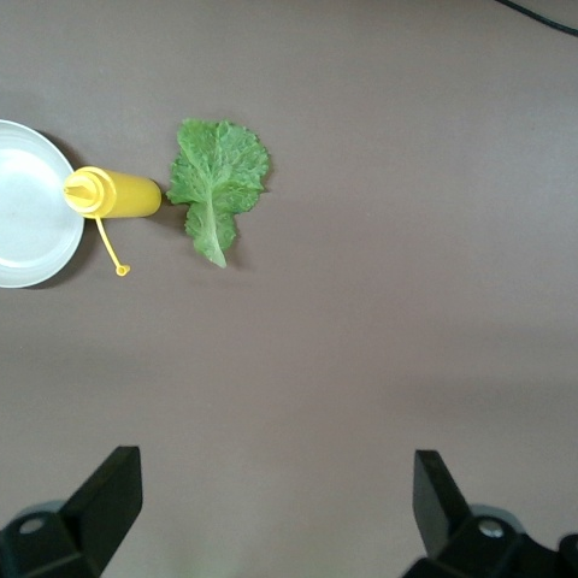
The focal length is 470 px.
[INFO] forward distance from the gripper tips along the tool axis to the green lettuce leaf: 40.5cm
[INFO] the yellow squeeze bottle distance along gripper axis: 27.8cm
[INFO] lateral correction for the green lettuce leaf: Left
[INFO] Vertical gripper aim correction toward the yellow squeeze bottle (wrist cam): Up
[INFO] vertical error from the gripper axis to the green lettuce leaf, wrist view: Up: 15.9cm
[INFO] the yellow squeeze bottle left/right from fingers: Left: 18.2cm
